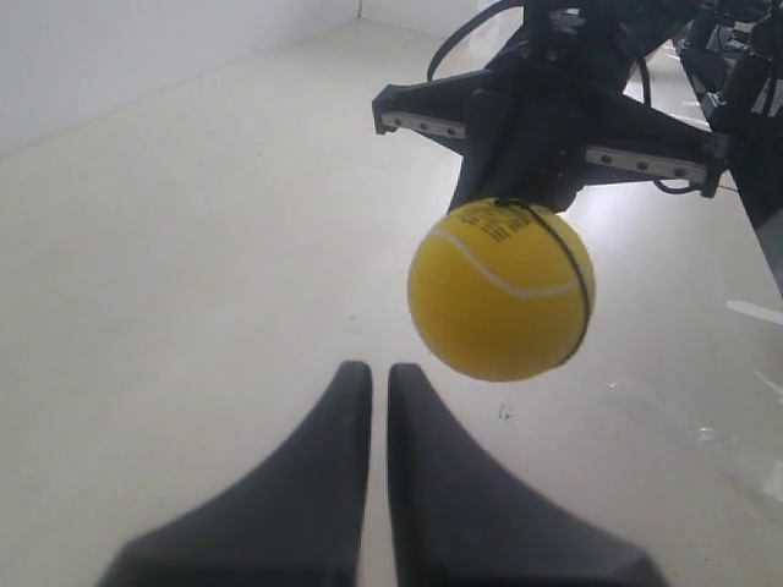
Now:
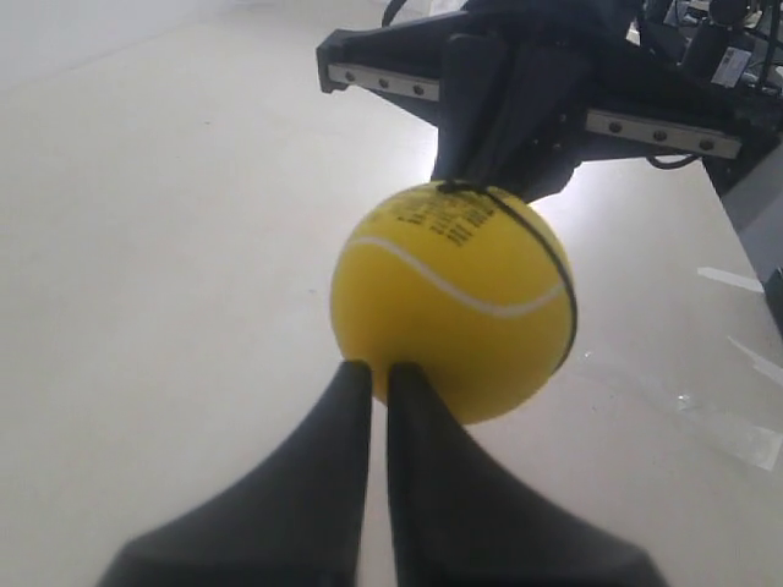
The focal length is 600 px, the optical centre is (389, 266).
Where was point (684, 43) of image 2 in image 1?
[726, 69]
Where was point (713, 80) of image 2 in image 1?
[753, 109]
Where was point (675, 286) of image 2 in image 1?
[704, 319]
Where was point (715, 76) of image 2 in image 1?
[755, 105]
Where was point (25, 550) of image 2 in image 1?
[96, 545]
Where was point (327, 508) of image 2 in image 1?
on the gripper
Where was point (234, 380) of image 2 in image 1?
[279, 398]
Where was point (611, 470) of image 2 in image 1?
[630, 497]
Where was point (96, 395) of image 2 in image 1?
[158, 407]
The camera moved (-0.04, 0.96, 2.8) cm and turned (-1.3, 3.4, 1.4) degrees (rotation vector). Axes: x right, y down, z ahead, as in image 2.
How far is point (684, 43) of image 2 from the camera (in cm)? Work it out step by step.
Match in image 1: (726, 69)
Lens distortion: small
With the camera's turn undone = (726, 69) rotated by (1.3, -3.4, -1.4) degrees = (678, 52)
Parallax in y = 52 - 43 = 9 px, too small to triangulate
Estimated depth ≈ 129.7 cm
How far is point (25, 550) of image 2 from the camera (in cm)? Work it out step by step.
Match in image 1: (96, 545)
Lens distortion: small
With the camera's turn undone = (96, 545) rotated by (1.3, -3.4, -1.4) degrees = (61, 545)
Parallax in x = 61 - 25 = 36 px
Pixels from centre = 61 - 389 = -328 px
Depth = (focal length × move right - pixels from centre × move ahead) / parallax = (600 × (-0.04) - (-328) × 2.8) / 36 = (-24 - (-918.4)) / 36 = 894.4 / 36 = 24.8 cm
